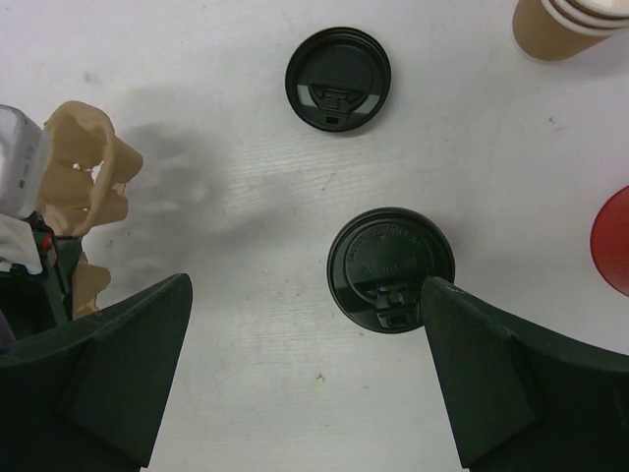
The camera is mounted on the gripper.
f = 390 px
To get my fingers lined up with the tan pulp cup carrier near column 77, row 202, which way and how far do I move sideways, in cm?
left 20.3cm

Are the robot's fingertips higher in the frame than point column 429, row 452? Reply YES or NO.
YES

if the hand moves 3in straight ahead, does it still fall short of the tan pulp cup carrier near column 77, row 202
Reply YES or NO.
YES

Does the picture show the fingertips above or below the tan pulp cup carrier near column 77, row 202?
below

